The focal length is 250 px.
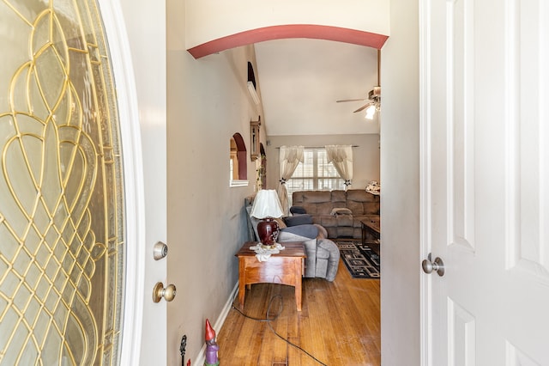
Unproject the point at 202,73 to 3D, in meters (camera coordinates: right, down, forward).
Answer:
(-0.51, -0.78, 1.80)

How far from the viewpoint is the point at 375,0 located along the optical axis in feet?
4.52

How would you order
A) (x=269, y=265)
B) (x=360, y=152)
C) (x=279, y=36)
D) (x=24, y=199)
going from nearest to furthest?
(x=24, y=199)
(x=279, y=36)
(x=269, y=265)
(x=360, y=152)

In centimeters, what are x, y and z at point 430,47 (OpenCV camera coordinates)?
(60, -52, 97)

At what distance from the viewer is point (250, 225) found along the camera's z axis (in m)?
3.35

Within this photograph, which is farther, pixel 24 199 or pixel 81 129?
pixel 81 129

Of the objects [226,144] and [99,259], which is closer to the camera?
[99,259]

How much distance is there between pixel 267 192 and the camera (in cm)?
263

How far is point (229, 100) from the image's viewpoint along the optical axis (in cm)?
263

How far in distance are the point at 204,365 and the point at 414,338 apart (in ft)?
4.02

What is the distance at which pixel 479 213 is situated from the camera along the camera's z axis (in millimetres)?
708

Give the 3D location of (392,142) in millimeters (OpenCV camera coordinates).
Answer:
(645, -223, 1393)

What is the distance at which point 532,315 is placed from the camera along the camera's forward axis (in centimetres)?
54

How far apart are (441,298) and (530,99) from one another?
68 centimetres

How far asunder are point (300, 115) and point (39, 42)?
6.36 m

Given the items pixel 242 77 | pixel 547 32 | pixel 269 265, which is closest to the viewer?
pixel 547 32

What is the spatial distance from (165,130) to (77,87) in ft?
1.04

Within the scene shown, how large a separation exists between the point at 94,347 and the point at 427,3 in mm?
1504

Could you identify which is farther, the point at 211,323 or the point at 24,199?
the point at 211,323

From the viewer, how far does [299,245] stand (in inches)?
110

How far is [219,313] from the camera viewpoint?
2.14 m

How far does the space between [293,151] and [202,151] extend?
5273 mm

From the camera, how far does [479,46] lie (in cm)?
71
